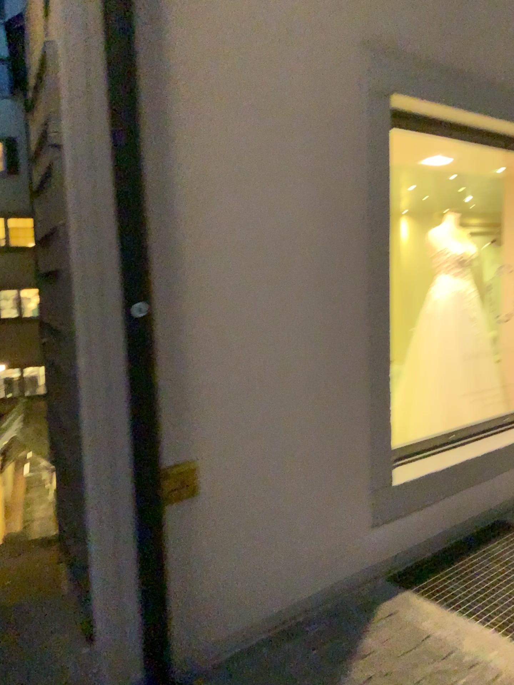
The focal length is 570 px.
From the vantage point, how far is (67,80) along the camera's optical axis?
1.61 m

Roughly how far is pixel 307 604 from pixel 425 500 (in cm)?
78

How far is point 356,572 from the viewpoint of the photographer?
2.41 m

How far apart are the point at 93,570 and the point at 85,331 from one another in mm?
754

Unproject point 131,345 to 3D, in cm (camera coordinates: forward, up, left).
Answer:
(173, -3, 38)

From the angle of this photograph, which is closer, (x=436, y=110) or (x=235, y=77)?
(x=235, y=77)

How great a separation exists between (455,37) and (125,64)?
5.67ft

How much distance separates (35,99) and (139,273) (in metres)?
1.43

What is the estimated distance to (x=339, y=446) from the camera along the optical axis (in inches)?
90.5

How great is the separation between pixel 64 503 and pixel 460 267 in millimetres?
3025

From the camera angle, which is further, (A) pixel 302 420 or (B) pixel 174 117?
(A) pixel 302 420

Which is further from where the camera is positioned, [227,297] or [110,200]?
[227,297]

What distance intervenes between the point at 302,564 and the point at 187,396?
0.88 m

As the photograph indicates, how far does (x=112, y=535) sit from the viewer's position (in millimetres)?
1743

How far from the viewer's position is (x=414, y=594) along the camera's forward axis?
2.35 meters

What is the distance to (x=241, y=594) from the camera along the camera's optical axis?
2039 mm

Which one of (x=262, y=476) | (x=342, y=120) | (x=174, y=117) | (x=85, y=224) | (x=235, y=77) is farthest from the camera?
(x=342, y=120)

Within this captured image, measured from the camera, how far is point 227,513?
199 cm

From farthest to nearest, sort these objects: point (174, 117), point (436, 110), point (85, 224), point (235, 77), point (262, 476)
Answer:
point (436, 110), point (262, 476), point (235, 77), point (174, 117), point (85, 224)

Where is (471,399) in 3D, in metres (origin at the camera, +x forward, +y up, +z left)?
(3.94, -0.44, -1.50)

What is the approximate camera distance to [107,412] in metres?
1.73

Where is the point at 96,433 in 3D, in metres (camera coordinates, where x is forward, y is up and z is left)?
(1.77, -0.31, 0.50)

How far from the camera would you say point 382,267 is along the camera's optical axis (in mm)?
2402
